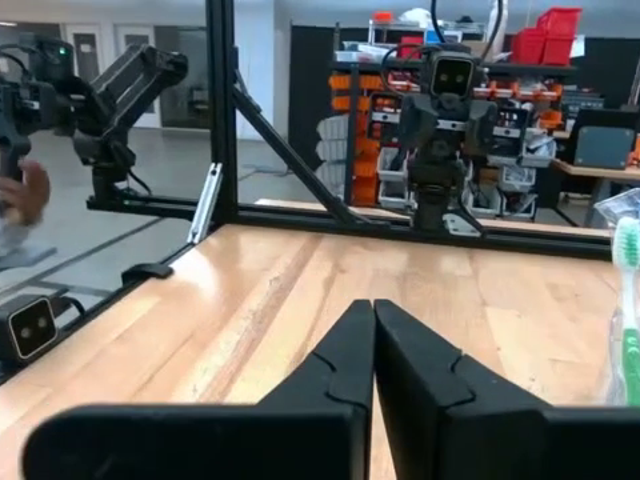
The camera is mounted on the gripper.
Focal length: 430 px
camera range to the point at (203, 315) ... 47.1 centimeters.
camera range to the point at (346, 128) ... 268.9 centimeters.
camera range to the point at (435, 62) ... 51.7 centimeters.
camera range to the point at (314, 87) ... 369.5 centimeters.
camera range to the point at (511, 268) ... 63.2 centimeters.
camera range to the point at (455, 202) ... 72.8 centimeters.
